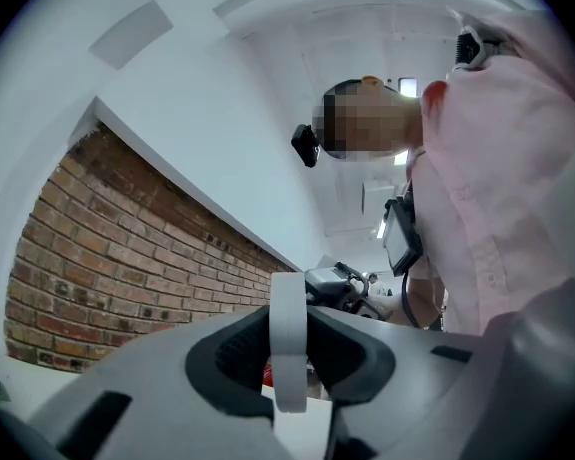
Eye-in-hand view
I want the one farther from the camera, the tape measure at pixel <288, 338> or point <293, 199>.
Point <293, 199>, it's more distant.
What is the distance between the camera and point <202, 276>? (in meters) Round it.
Roughly 0.68 meters.
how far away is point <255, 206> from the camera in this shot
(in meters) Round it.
Point <255, 206> sits about 0.95 meters away.
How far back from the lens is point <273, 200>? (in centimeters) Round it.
Maybe 121 centimeters.
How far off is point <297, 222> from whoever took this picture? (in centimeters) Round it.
Maybe 175 centimeters.
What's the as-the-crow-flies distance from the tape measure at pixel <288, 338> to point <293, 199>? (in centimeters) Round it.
roughly 166 centimeters
